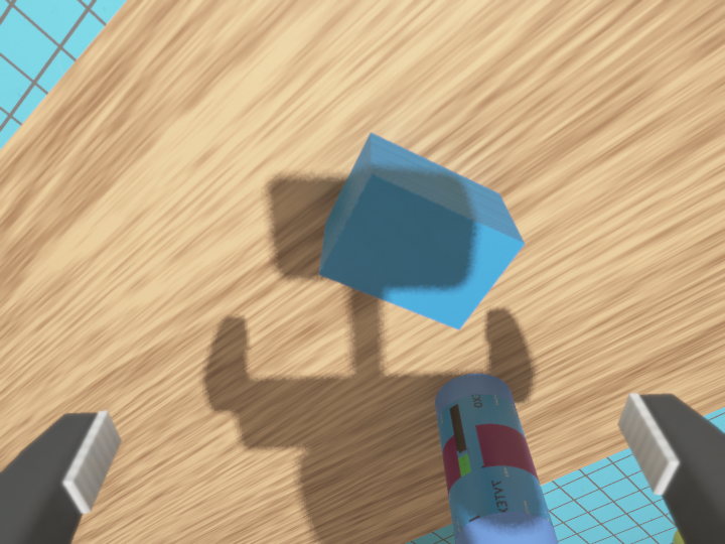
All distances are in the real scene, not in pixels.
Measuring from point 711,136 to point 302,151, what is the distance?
0.164 meters

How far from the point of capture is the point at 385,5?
18.0 cm

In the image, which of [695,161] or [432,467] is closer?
[695,161]

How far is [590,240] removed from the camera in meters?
0.232

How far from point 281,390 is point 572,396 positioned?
0.533ft

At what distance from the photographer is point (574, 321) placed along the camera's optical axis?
0.845 ft

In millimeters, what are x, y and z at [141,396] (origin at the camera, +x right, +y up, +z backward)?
(-124, -70, -289)

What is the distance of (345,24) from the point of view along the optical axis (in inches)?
7.22

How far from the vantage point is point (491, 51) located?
7.40 inches

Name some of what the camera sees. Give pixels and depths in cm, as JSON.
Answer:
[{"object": "bottle", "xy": [489, 465], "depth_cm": 23.0}, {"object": "block", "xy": [417, 235], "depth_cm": 18.1}]

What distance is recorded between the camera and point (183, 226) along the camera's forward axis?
0.229 meters

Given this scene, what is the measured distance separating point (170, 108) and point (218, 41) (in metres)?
0.033

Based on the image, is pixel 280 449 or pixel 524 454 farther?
pixel 280 449

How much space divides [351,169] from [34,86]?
12.5 centimetres

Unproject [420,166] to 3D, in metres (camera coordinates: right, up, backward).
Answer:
(0.022, 0.041, -0.198)

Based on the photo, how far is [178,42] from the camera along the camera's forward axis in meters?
0.187

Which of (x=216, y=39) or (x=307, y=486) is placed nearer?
(x=216, y=39)

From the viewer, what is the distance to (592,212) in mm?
224
